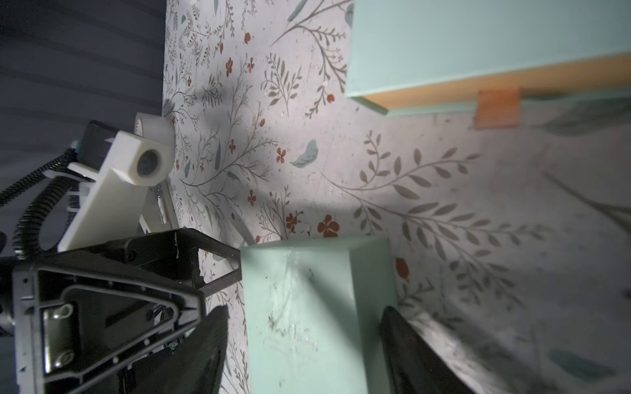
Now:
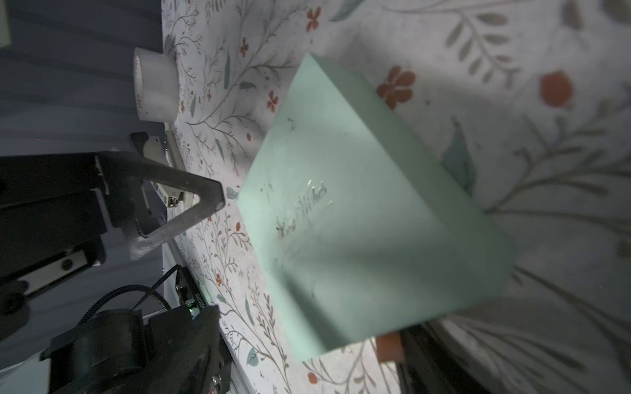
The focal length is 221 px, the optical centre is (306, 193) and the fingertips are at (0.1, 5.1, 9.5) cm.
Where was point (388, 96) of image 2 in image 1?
[325, 231]
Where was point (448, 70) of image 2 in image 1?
[355, 231]
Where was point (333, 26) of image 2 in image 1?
[293, 168]
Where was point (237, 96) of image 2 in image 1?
[225, 180]
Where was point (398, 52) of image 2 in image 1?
[330, 207]
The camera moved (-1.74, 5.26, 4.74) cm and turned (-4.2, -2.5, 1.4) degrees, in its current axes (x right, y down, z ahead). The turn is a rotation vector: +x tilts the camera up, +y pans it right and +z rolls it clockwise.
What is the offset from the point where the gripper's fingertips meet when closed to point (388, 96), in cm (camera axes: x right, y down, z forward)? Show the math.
Match in image 1: (325, 231)
Lens distortion: small, but non-square pixels can throw off triangulation
Depth by eye ≈ 9.7 cm
Right of the camera ≈ 3.6 cm
Down from the camera ≈ -4.0 cm
Offset = (right, down, depth) − fingertips = (3.6, -4.0, 9.7) − (0.1, 5.1, 9.5) = (3.5, -9.1, 0.2) cm
Between the fingers? no
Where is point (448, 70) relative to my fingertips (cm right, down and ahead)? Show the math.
Match in image 1: (355, 231)
Lens distortion: small
Without the rotation = (355, 231) rotated by (4.2, 2.5, -1.4) degrees = (365, 213)
Parallax in y = 213 − 70 = 143 px
Pixels from centre = 213 − 193 = 20 px
Depth = (focal length × move down − pixels from centre × move ahead) / parallax = (221 × 5.26 − 20 × 4.74) / 143 = (1162.46 − 94.8) / 143 = 1067.66 / 143 = 7.5 cm
Right of the camera ≈ 4.8 cm
Down from the camera ≈ -3.9 cm
Offset = (right, down, depth) − fingertips = (4.8, -3.9, 7.5) − (0.1, 5.1, 9.5) = (4.7, -9.0, -2.0) cm
Between the fingers? no
